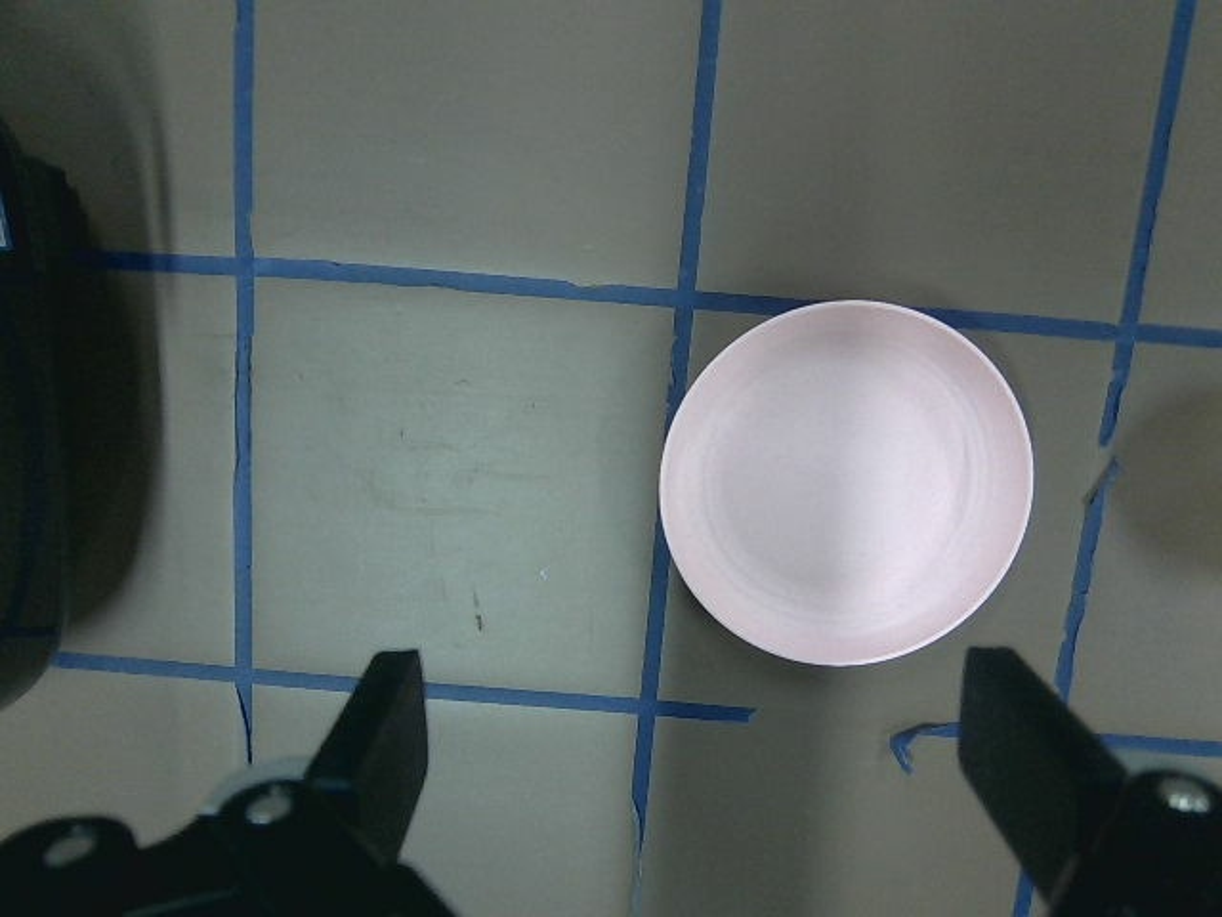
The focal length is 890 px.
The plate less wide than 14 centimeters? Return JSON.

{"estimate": false}

